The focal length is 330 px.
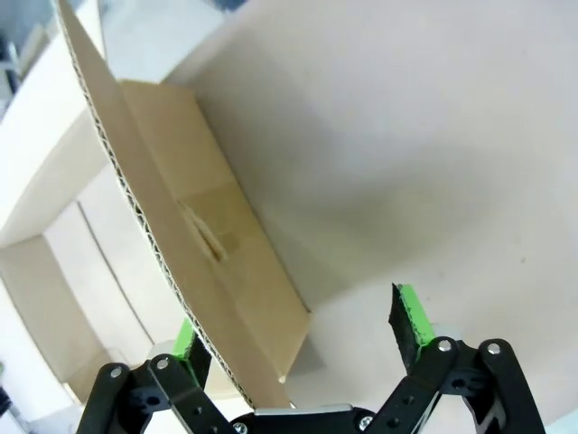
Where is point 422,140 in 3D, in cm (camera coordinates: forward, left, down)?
(25.1, -10.9, -6.9)

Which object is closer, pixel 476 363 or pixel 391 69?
pixel 476 363

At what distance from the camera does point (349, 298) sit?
304mm

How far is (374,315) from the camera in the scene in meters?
0.301

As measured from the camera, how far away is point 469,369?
0.088 metres

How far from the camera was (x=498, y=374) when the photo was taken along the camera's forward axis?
0.255 feet

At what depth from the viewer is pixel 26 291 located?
13.88 inches

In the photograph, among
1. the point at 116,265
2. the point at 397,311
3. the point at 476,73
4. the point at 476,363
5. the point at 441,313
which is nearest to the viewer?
the point at 476,363

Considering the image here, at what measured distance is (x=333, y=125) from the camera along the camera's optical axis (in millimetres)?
270

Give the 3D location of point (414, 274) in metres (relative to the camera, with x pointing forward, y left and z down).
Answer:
(0.281, -0.112, 0.045)

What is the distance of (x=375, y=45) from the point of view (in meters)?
0.242

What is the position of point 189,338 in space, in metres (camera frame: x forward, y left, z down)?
(0.115, 0.038, 0.043)

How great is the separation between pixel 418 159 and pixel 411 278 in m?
0.106

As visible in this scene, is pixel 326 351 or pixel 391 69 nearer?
pixel 391 69

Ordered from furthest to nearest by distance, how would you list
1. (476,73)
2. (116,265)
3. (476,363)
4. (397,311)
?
(116,265)
(476,73)
(397,311)
(476,363)

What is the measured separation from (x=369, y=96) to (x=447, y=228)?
13.0cm

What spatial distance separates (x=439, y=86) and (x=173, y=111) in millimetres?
217

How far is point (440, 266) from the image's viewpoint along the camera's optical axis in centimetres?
27.2

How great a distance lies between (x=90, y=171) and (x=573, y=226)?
1.659 ft

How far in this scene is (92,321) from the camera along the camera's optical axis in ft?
1.398

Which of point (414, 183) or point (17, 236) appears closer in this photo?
point (414, 183)

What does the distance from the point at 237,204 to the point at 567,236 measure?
0.309 metres

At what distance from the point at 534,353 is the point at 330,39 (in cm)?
37.1
